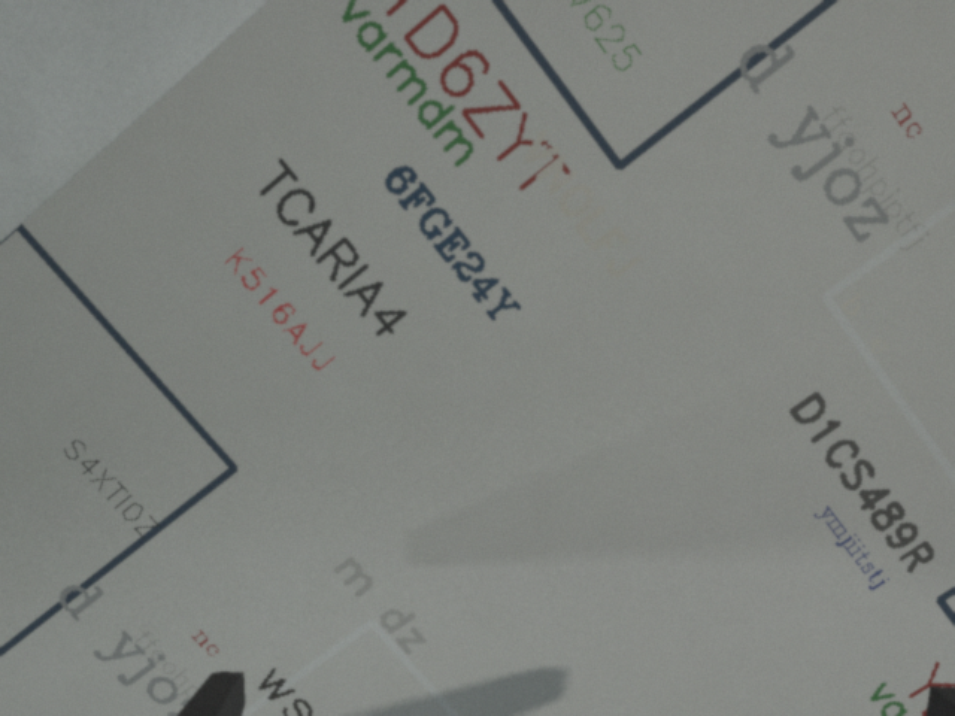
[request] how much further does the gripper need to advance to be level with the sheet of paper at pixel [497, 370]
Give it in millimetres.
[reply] 32 mm
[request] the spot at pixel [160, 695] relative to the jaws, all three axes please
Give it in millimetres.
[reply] 72 mm to the left, 23 mm down, 34 mm forward
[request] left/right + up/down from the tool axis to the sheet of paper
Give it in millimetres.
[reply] 12 mm to the left, 38 mm up
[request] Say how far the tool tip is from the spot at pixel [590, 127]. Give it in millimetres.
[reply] 82 mm
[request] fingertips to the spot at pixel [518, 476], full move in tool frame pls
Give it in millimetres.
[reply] 8 mm to the left, 19 mm up, 32 mm forward
